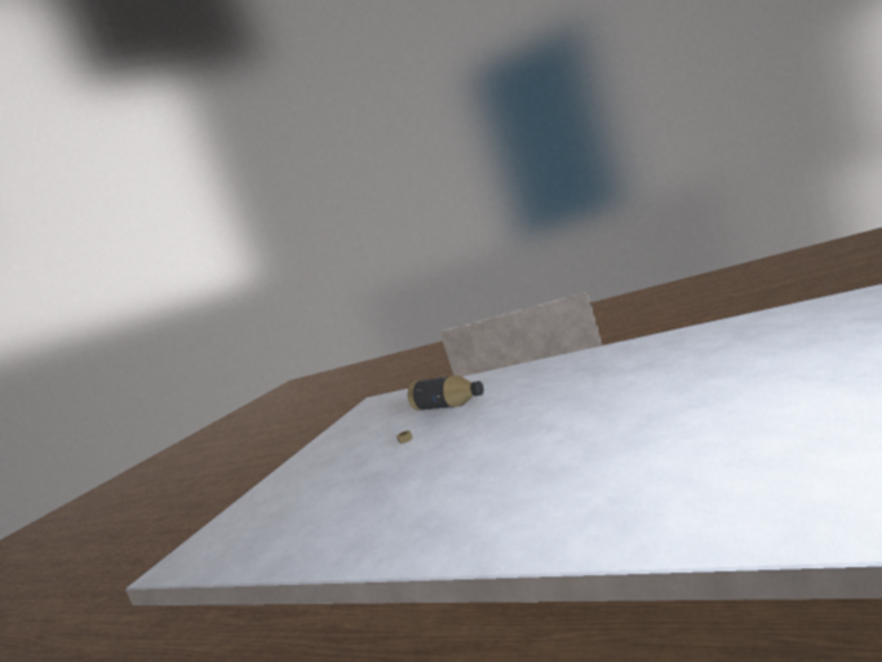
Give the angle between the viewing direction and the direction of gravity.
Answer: about 82 degrees
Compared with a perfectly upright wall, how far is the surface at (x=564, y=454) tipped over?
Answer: about 90 degrees
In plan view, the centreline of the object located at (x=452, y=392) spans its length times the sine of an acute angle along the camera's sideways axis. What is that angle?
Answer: about 53 degrees
